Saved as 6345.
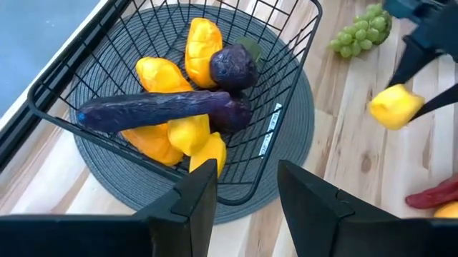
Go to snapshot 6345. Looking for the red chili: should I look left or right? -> right
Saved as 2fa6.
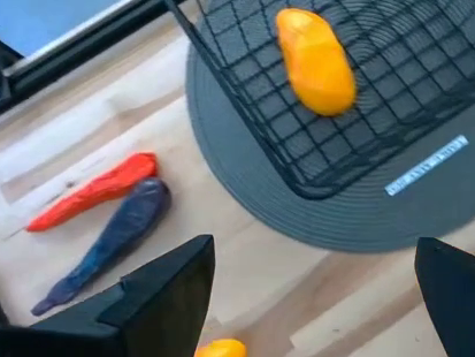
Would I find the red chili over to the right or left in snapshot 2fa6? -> left
